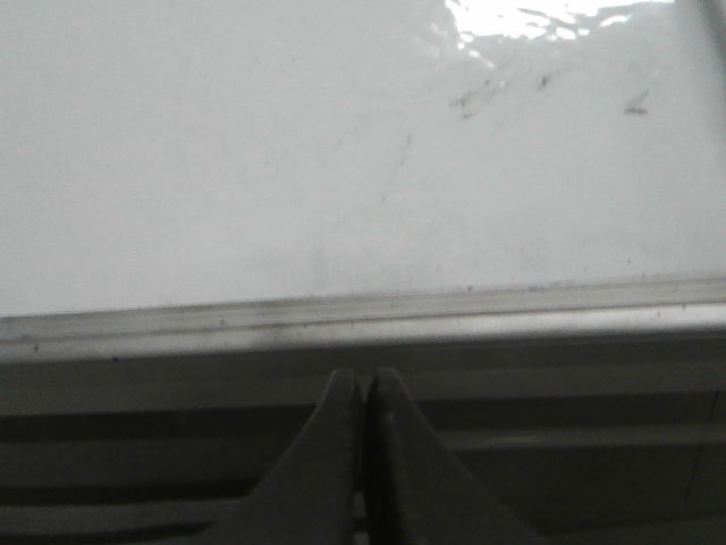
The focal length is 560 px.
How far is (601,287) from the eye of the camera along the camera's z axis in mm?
209

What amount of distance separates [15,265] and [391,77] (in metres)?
0.18

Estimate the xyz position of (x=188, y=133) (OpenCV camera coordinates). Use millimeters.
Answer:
(-74, -49, 237)

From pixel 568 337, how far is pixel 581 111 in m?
0.09

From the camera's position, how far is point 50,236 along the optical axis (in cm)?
24.1

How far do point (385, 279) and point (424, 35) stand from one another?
100mm

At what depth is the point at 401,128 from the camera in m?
0.23

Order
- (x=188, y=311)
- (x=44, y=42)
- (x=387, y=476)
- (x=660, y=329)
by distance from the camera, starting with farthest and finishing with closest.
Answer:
(x=44, y=42) → (x=188, y=311) → (x=660, y=329) → (x=387, y=476)

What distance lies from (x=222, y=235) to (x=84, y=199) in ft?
0.21

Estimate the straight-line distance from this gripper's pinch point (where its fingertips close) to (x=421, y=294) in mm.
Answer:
106

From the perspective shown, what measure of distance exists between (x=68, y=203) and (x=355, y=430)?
20.4 cm

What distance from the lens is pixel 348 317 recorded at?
0.718 feet

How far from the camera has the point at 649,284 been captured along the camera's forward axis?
0.681ft

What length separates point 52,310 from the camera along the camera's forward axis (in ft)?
0.78

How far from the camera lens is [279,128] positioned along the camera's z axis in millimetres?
232

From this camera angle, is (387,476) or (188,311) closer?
(387,476)

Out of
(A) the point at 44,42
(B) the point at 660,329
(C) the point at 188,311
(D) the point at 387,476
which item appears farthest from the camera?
(A) the point at 44,42

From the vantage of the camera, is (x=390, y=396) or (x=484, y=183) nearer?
(x=390, y=396)

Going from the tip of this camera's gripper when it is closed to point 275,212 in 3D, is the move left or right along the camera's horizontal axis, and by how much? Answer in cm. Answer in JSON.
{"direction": "left", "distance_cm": 3.6}

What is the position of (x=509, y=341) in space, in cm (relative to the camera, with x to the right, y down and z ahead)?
(5.5, 3.4, 21.0)

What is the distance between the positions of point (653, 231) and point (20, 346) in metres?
0.26

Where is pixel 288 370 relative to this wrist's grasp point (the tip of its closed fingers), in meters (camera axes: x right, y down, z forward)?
(-0.030, 0.015, 0.108)

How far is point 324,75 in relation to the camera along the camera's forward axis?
232mm

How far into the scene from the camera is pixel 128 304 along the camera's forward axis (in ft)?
0.77

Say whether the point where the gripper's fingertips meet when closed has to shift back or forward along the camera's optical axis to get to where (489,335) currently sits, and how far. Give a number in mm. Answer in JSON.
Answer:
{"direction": "forward", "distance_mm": 94}

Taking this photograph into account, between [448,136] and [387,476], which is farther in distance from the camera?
[448,136]

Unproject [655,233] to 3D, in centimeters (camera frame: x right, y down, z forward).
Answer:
(10.8, -0.6, 20.9)
